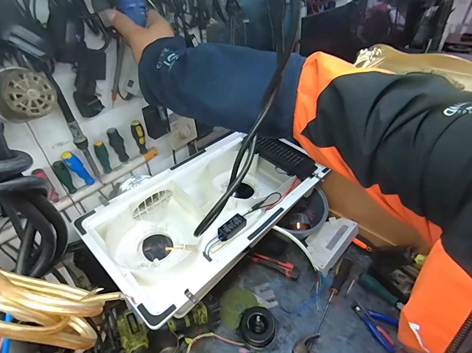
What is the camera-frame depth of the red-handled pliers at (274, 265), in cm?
81.3
